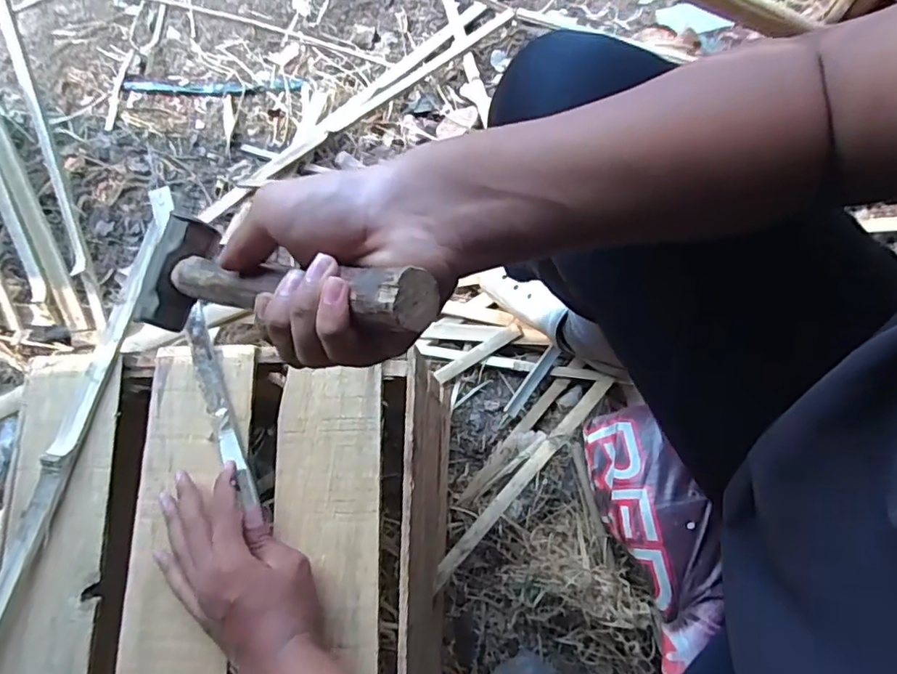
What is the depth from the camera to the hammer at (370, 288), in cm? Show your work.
Opposite edges: (148, 267), (427, 328)
True span parallel to the image plane ≈ 15.9 cm
Span in pixels = √((427 - 148)² + (328 - 267)²) = 286 px
Focal length ≈ 580 px
Distance from the camera = focal length × true span / span in pixels = 580 × 15.9 / 286 = 32.2 cm
